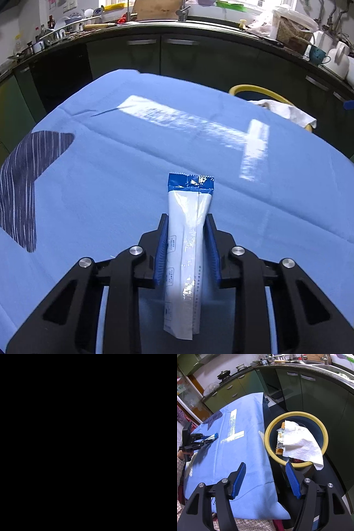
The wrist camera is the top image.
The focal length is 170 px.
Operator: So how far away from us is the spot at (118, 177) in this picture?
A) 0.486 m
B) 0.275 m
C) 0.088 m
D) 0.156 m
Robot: D
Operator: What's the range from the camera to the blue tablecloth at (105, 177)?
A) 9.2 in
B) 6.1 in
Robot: B
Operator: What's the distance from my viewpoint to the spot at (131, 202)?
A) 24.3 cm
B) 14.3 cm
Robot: B
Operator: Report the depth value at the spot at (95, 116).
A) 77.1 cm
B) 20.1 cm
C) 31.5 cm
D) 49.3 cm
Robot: B
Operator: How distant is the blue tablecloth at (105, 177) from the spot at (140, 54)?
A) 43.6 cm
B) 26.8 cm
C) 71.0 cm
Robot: C
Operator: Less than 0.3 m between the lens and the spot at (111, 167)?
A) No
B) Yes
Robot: B
